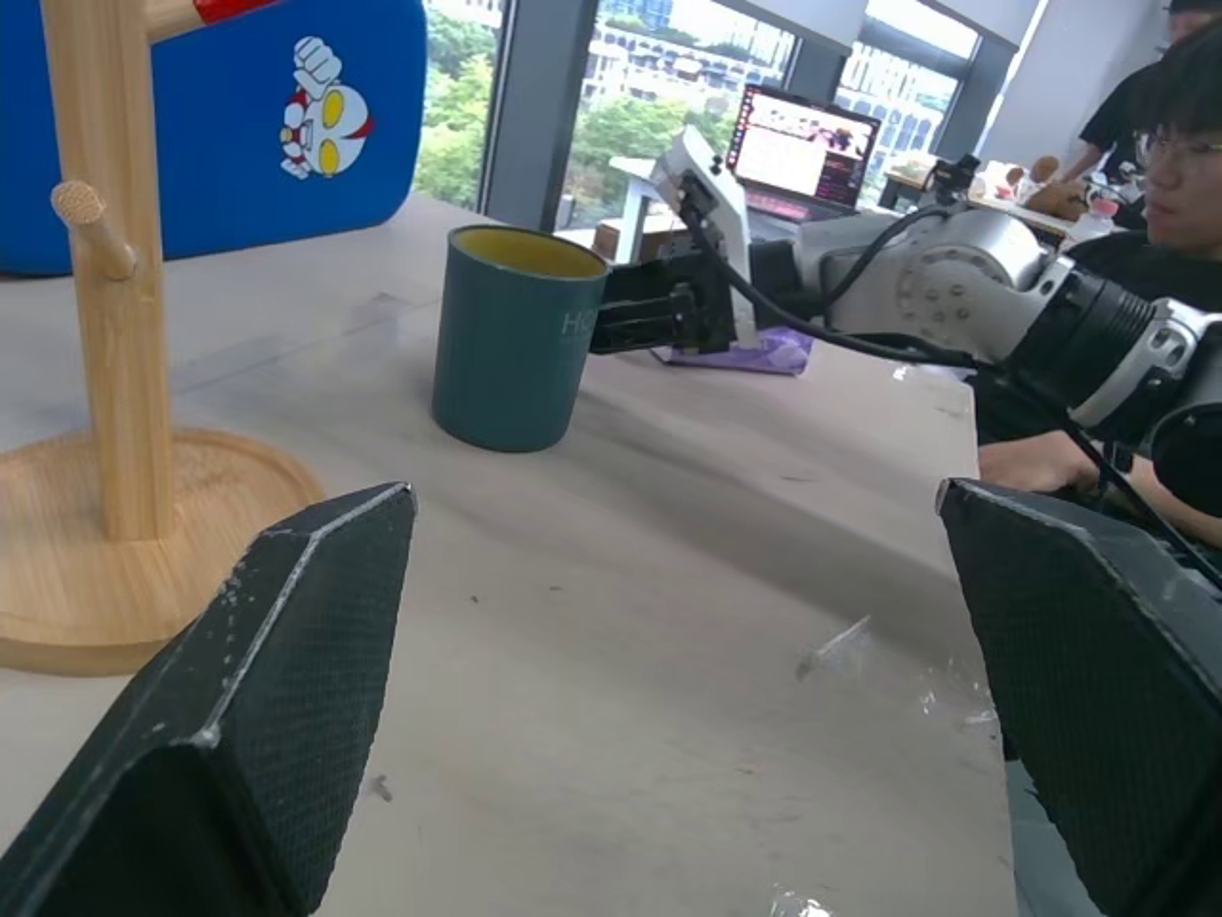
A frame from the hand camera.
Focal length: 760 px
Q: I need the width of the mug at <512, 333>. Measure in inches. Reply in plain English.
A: Edge to edge, the mug at <512, 333> spans 2.8 inches.
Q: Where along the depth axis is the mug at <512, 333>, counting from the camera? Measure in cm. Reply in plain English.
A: The distance from the camera to the mug at <512, 333> is 34.7 centimeters.
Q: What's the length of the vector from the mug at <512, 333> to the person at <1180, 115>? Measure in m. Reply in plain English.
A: The Euclidean distance from the mug at <512, 333> to the person at <1180, 115> measures 0.873 meters.
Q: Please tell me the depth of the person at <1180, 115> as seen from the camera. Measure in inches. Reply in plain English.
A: The range from the camera to the person at <1180, 115> is 31.9 inches.
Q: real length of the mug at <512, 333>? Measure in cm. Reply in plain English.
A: End to end, the mug at <512, 333> spans about 11.3 centimeters.
